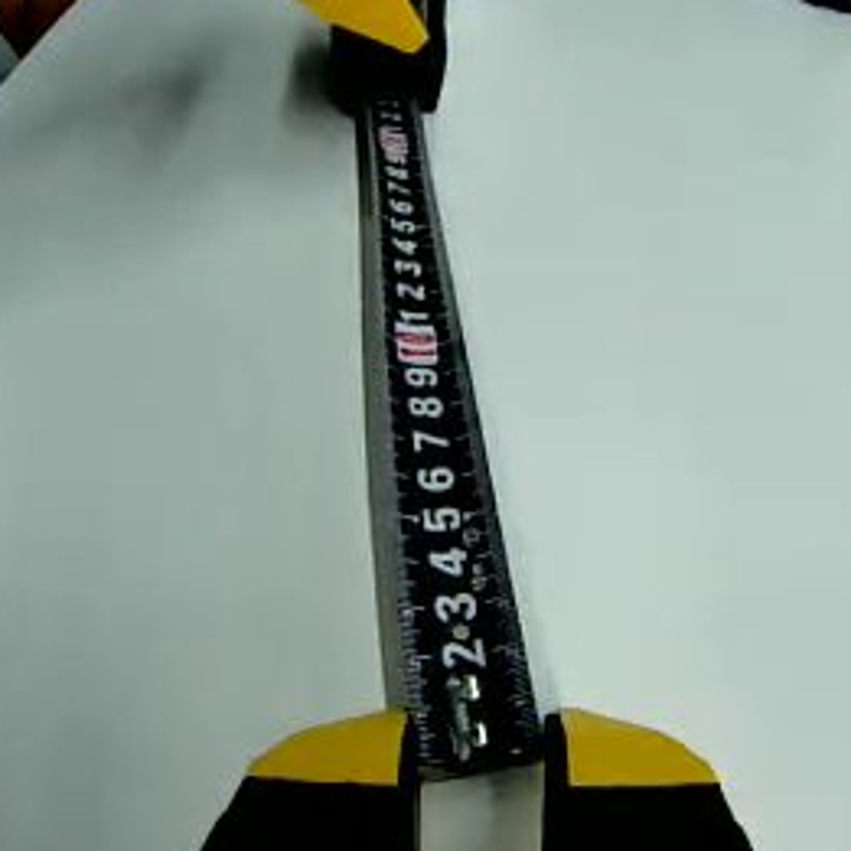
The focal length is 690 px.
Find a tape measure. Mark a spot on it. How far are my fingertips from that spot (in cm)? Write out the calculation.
Where the fingertips would meet: pixel (505, 689), depth ≈ 12.5 cm
Tape measure: pixel (445, 572), depth ≈ 13.2 cm
Forward = object depth - fingertip depth = 13.2 - 12.5 = 0.7 cm
Right of the fingertips ≈ -1.2 cm
Down from the fingertips ≈ -2.3 cm
Total distance = √(forward² + right² + down²) = √(0.7² + (-1.2)² + (-2.3)²) = 2.7 cm
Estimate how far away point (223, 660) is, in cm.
13.3
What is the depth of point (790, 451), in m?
0.17
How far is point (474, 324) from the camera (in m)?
0.20
